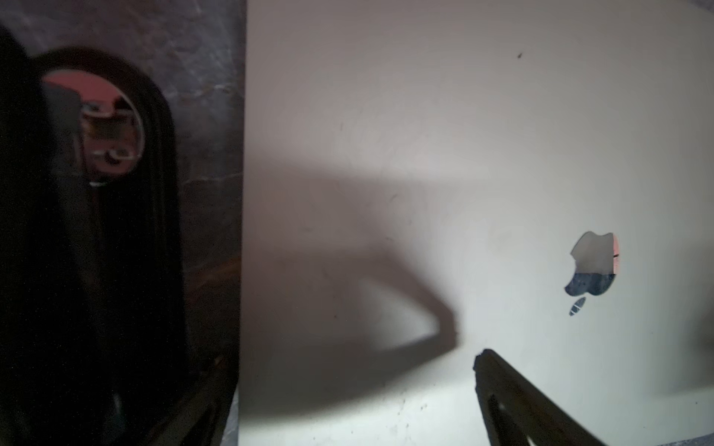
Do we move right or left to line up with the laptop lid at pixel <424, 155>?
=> Right.
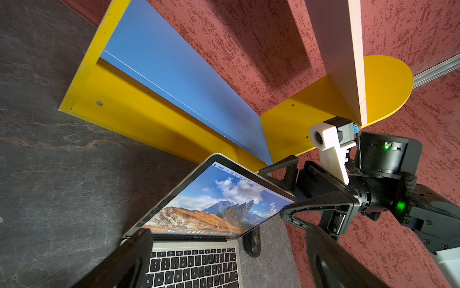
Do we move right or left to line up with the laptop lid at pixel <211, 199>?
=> Left.
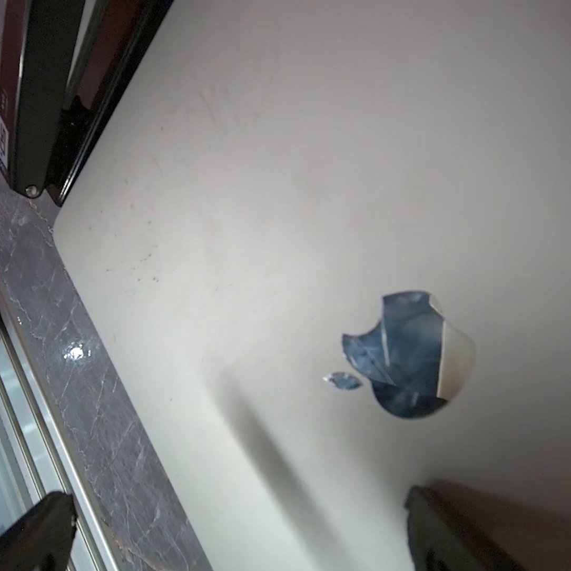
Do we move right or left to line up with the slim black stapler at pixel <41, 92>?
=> Left.
